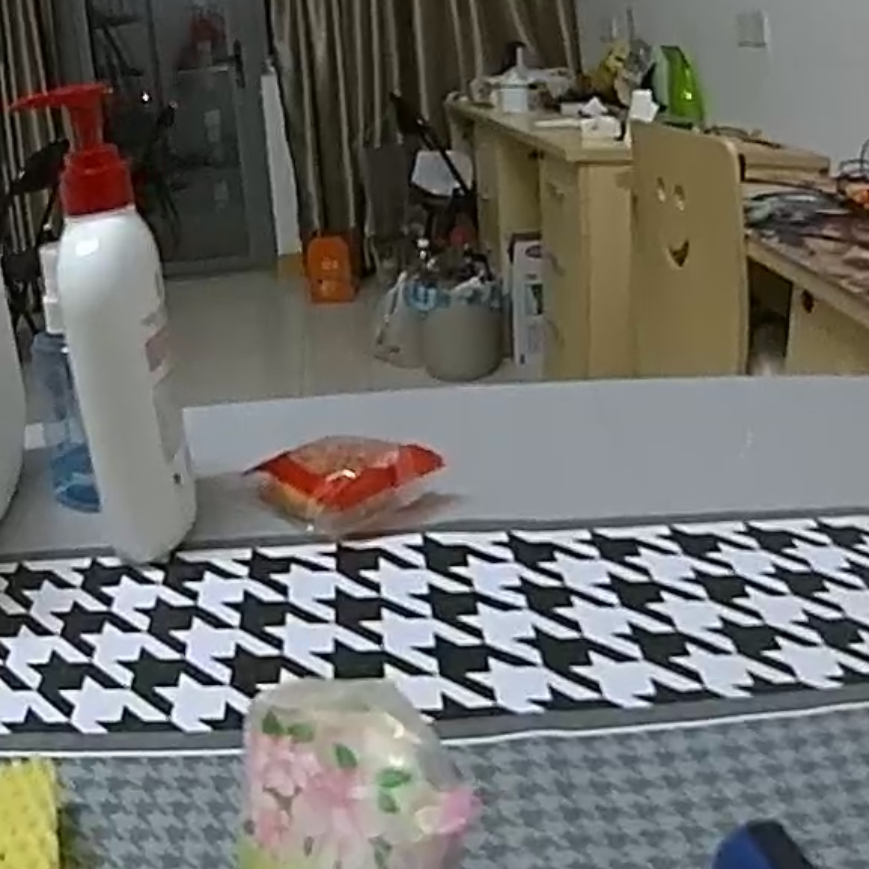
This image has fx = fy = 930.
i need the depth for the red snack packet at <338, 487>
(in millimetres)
387 millimetres
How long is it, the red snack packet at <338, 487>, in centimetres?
7.4 centimetres
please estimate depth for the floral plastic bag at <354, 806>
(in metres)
0.180 metres
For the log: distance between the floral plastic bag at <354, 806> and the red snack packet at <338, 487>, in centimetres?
22.2 centimetres
